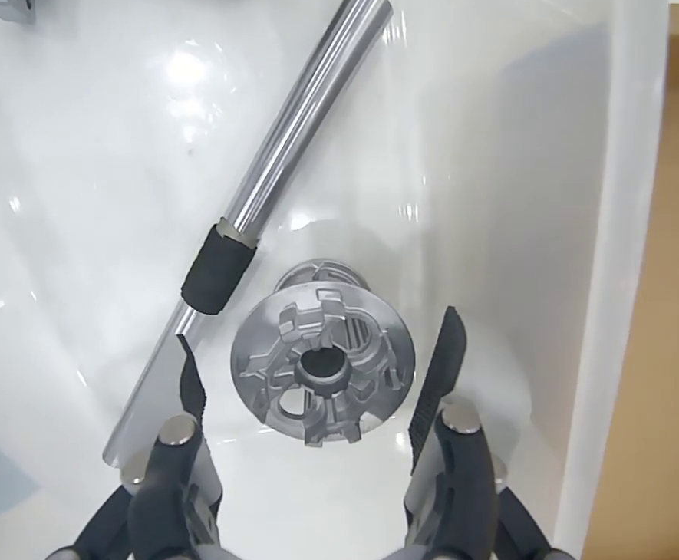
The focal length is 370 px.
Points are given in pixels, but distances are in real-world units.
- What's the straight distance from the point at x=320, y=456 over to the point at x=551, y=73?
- About 21 centimetres, straight-line.
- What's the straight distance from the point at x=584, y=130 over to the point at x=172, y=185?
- About 17 centimetres, straight-line.
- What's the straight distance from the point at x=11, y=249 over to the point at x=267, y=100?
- About 13 centimetres, straight-line.
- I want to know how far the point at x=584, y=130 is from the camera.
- 16 centimetres.
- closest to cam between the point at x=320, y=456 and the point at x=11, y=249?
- Closer: the point at x=11, y=249
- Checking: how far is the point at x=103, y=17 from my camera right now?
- Somewhere near 13 centimetres.
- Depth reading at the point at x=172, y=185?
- About 15 centimetres from the camera.
